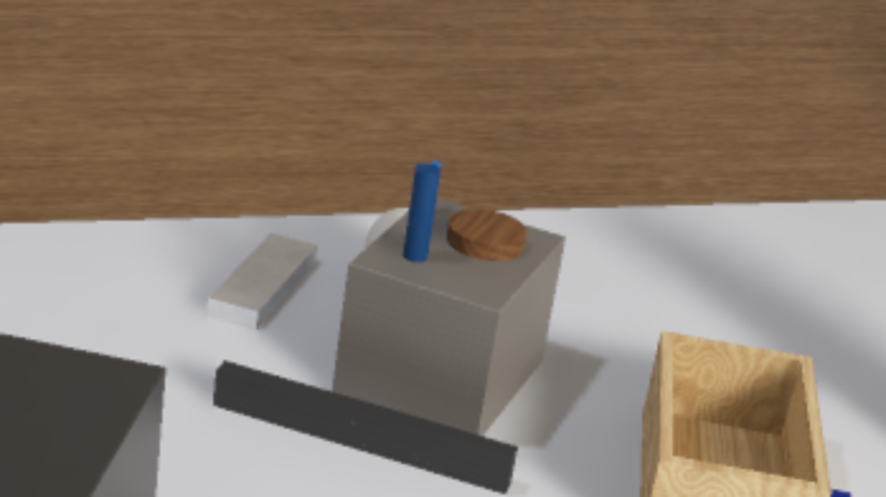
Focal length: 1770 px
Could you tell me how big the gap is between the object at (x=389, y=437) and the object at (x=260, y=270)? 6.2cm
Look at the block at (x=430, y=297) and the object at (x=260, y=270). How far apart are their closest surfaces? 5.4cm
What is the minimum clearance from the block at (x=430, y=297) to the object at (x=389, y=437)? 2.1cm
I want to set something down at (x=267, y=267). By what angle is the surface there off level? 0°
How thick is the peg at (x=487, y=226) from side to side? 3.5cm
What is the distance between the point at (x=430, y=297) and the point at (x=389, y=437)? 6.1cm
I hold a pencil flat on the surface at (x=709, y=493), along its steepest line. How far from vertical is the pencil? 0°
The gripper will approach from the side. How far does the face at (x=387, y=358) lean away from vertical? 0°
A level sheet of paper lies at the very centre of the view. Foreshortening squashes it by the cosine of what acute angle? 63°
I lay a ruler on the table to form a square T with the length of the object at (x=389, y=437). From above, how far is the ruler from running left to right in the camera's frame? 77°
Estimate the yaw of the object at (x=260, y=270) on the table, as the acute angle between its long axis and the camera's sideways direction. 73°
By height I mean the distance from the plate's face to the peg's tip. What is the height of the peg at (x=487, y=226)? 0.8cm
